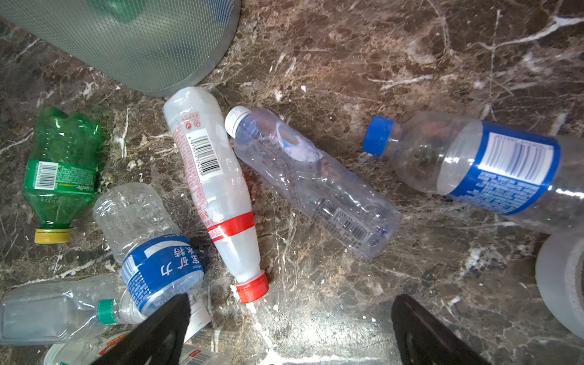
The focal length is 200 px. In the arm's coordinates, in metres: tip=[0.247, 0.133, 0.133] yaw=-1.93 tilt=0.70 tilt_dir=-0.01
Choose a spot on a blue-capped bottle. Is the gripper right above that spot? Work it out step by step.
Blue-capped bottle: at (474, 167)
Going straight down, the gripper lands at: (320, 264)
Error right in the image ~ 0.112 m
Error up in the image ~ 0.071 m
Image right, in the arm's axes = (cos(yaw), sin(yaw)) = (cos(-1.93), sin(-1.93)) = (-0.352, -0.936)
Image up, in the arm's axes = (-sin(yaw), cos(yaw)) = (0.936, -0.352)
Move = error right * image right + error up * image up = 0.112 * (-0.352, -0.936) + 0.071 * (0.936, -0.352) = (0.027, -0.130) m
New position = tip + move = (0.247, 0.133) + (0.027, -0.130) = (0.274, 0.003) m
Distance to move = sqrt(0.027**2 + (-0.130)**2) = 0.133 m
Lined up (within 0.02 m)? 0.133 >= 0.02, so no
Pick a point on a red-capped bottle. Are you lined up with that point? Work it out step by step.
Red-capped bottle: at (214, 189)
Going straight down, the gripper lands at: (320, 264)
Error right in the image ~ -0.087 m
Error up in the image ~ 0.068 m
Image right, in the arm's axes = (cos(yaw), sin(yaw)) = (cos(-1.93), sin(-1.93)) = (-0.352, -0.936)
Image up, in the arm's axes = (-sin(yaw), cos(yaw)) = (0.936, -0.352)
Move = error right * image right + error up * image up = -0.087 * (-0.352, -0.936) + 0.068 * (0.936, -0.352) = (0.094, 0.057) m
New position = tip + move = (0.247, 0.133) + (0.094, 0.057) = (0.341, 0.190) m
Distance to move = sqrt(0.094**2 + 0.057**2) = 0.110 m
Lined up (within 0.02 m)? 0.110 >= 0.02, so no
